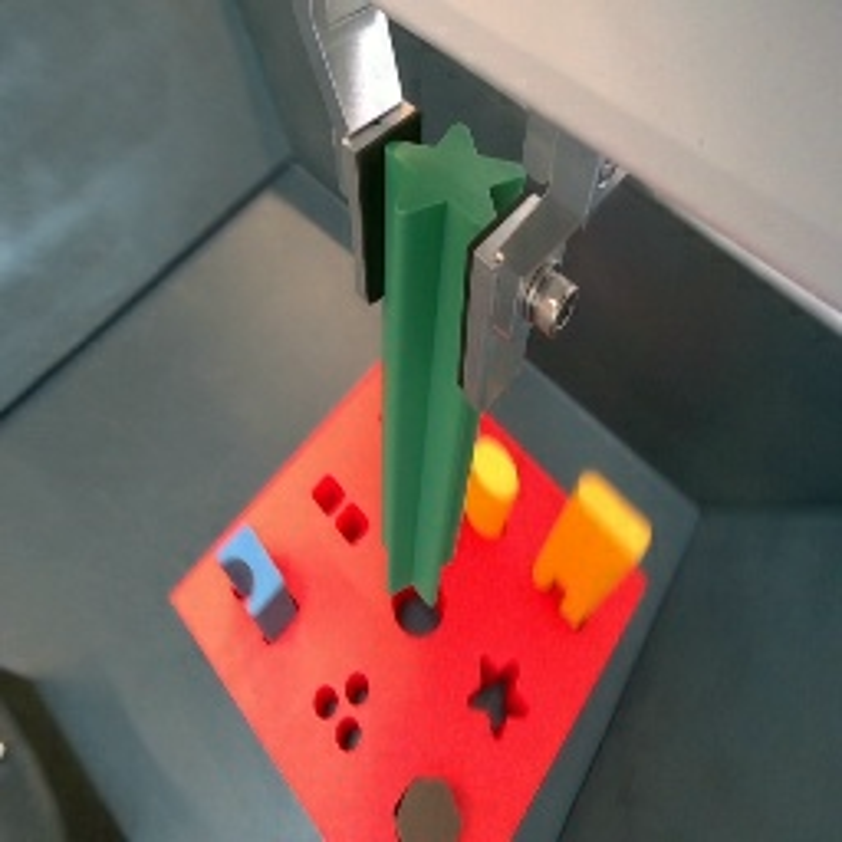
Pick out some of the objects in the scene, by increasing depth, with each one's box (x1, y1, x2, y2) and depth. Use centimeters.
orange block: [533, 474, 651, 628]; 26.5 cm
blue block: [217, 526, 296, 641]; 29.7 cm
red board with holes: [171, 368, 645, 842]; 31.6 cm
orange block: [464, 434, 520, 539]; 32.1 cm

